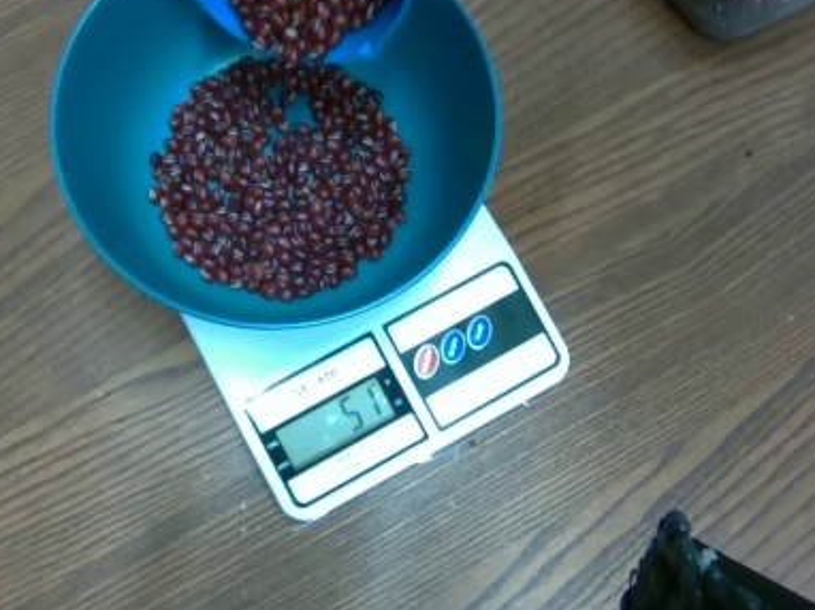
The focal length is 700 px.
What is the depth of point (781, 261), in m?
0.352
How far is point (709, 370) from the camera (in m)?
0.340
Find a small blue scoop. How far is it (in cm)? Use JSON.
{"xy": [361, 47], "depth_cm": 26.9}
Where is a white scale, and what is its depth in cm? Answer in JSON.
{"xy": [361, 391], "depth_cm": 31.8}
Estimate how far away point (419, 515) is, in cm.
32.4
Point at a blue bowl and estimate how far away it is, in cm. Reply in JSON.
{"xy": [148, 43], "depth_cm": 29.6}
